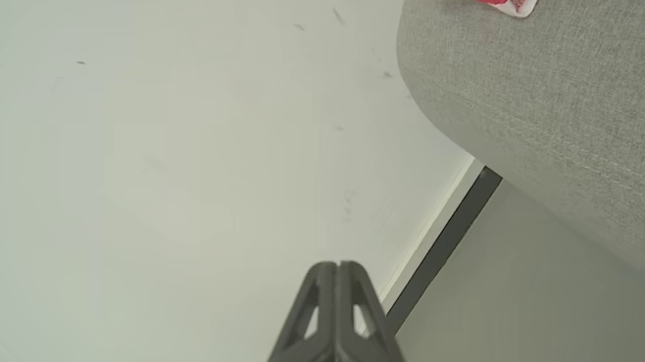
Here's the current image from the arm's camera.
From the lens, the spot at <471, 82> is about 33.7 cm away.
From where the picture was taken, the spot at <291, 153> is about 68.5 cm away.
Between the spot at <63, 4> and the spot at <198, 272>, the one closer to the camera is the spot at <63, 4>.
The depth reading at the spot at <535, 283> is 61.6 cm.
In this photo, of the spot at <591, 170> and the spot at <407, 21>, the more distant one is the spot at <407, 21>.
